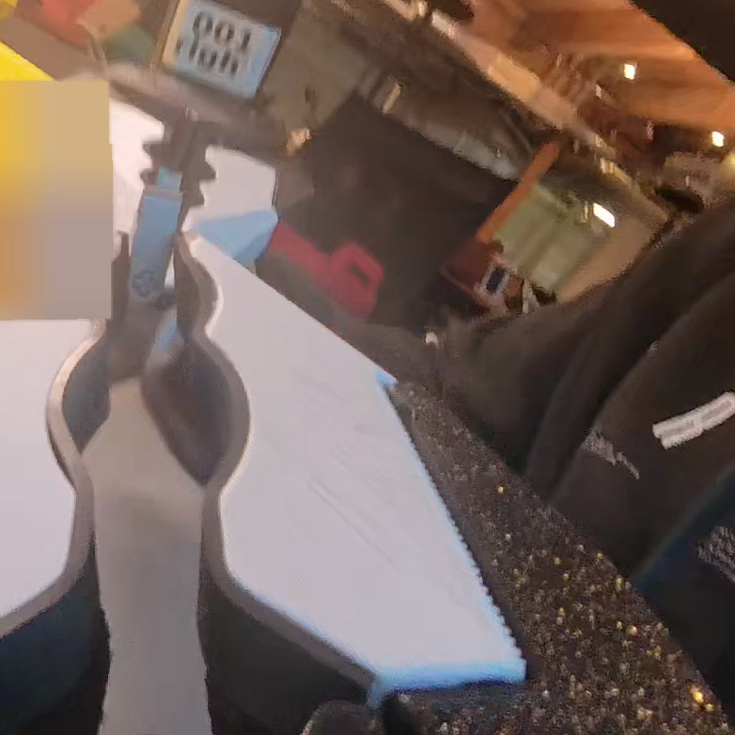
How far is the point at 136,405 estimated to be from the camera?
0.41 meters

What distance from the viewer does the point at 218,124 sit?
24.9cm

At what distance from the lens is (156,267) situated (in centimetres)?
14.4

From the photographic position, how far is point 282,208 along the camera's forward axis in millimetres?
217

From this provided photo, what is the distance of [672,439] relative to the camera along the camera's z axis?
1.067ft
